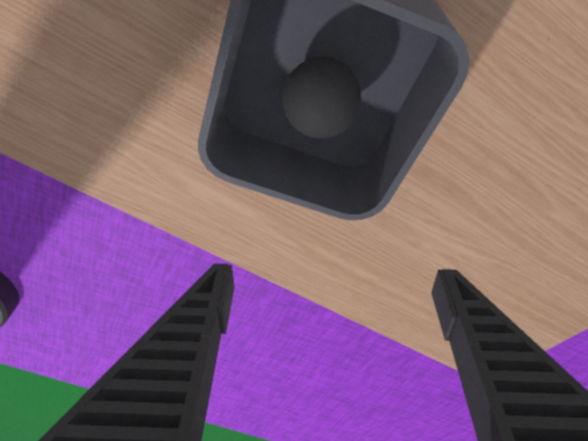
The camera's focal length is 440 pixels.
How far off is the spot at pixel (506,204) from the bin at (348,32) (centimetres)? approx 16.3 centimeters
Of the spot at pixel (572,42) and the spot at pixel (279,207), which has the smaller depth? The spot at pixel (572,42) is closer to the camera.
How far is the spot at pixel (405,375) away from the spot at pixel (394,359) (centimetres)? It comes to 3.2 centimeters.
